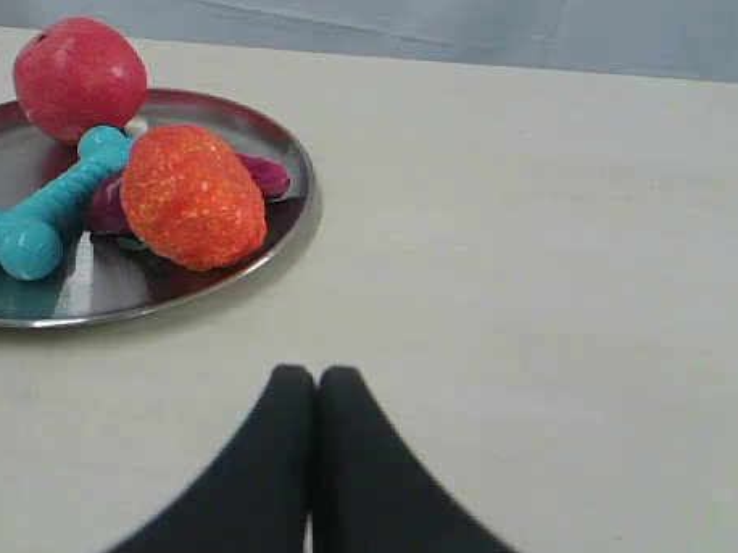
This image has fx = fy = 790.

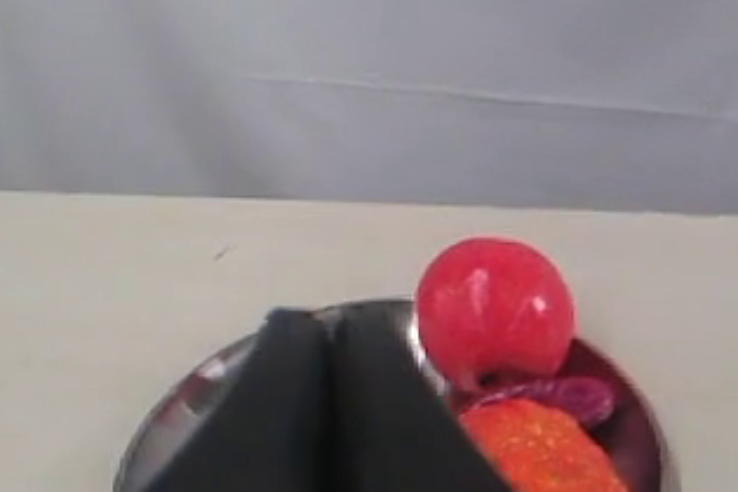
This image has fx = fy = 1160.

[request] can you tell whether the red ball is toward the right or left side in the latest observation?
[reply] right
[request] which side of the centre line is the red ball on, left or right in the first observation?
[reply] left
